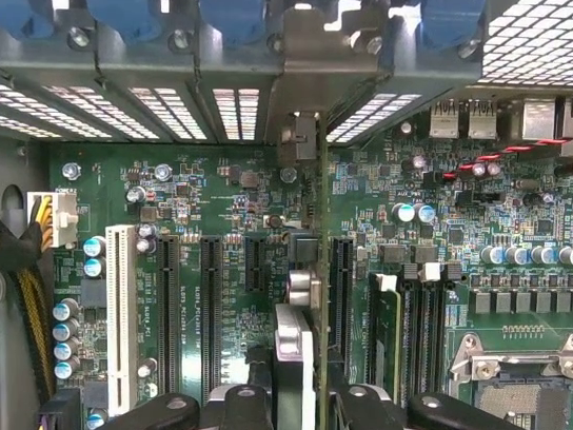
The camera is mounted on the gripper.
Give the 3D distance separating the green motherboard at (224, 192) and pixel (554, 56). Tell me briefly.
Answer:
My estimate is 13.6 cm.
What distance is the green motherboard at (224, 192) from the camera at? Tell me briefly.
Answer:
Around 19.5 cm.
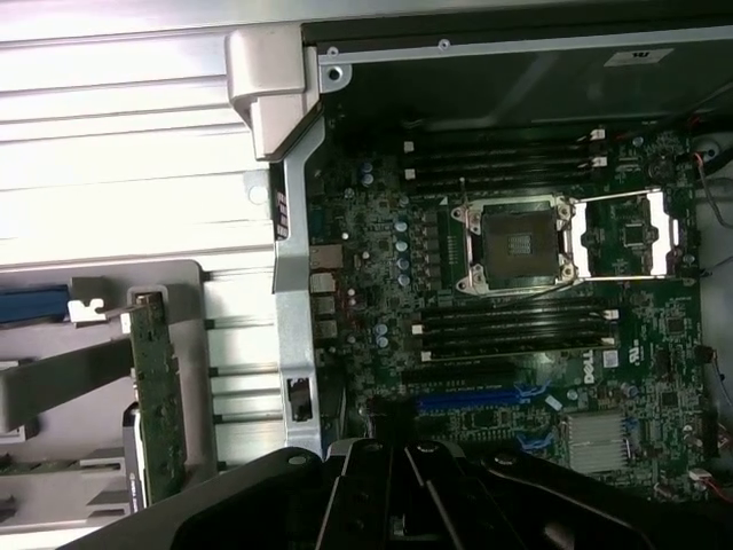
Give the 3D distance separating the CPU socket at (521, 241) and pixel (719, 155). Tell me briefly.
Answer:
My estimate is 18.4 cm.
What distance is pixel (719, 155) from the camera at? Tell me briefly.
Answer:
Around 36.5 cm.
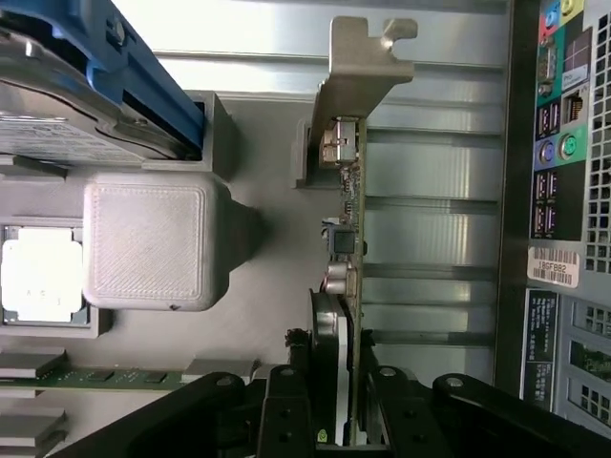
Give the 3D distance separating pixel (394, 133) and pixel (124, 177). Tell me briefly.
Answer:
My estimate is 17.8 cm.
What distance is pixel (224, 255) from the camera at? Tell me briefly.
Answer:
Around 8.6 cm.
